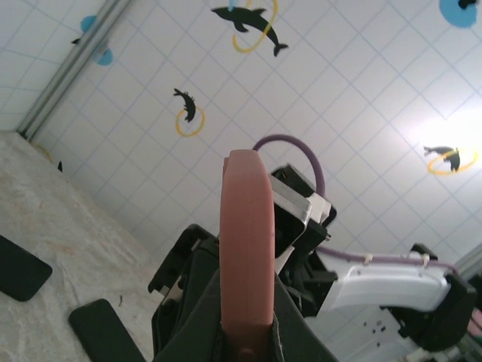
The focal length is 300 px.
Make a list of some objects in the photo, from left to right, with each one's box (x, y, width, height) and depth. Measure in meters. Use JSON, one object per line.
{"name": "black smartphone", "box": [0, 235, 53, 67], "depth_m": 0.435}
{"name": "black smartphone", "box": [69, 299, 76, 63], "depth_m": 0.453}

